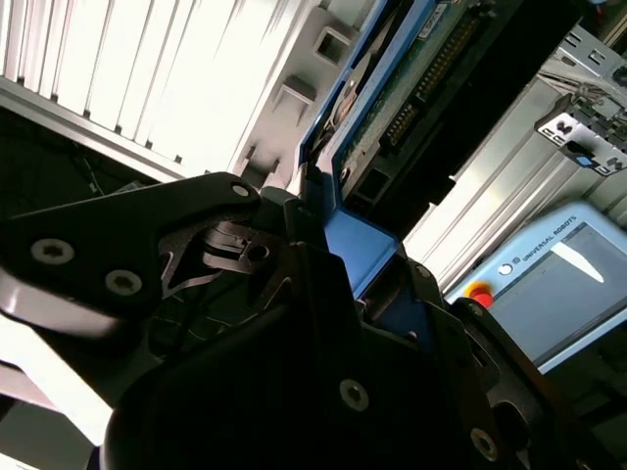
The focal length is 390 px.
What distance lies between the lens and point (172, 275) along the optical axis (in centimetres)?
9.8

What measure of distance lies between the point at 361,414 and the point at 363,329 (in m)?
0.03

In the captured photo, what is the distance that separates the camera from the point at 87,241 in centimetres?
7.2

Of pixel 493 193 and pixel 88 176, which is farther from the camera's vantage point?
pixel 88 176

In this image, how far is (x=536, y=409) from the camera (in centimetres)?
9.5

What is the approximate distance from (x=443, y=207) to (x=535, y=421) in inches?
17.45

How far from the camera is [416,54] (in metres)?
0.13

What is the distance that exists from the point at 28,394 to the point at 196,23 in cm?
43.1

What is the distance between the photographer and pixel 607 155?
33.5 cm

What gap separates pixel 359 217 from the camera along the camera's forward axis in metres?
0.13

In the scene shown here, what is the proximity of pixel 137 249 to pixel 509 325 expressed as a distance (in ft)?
1.98

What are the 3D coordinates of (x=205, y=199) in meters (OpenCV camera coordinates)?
(-0.027, -0.009, 0.098)

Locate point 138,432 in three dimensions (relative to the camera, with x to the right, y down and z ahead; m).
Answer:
(-0.024, 0.028, 0.053)

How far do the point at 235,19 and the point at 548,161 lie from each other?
1.328 ft

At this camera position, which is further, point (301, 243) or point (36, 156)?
point (36, 156)

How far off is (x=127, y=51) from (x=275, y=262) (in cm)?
43.1

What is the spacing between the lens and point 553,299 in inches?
21.29

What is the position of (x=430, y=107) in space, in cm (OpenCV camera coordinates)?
(3.6, -3.8, 11.7)

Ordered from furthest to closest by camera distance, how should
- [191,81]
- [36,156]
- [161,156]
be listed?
1. [36,156]
2. [161,156]
3. [191,81]

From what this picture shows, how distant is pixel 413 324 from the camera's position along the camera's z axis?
10.4 cm

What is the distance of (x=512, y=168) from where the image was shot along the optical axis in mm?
483

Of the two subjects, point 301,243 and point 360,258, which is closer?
point 301,243

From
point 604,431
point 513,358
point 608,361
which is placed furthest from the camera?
point 604,431
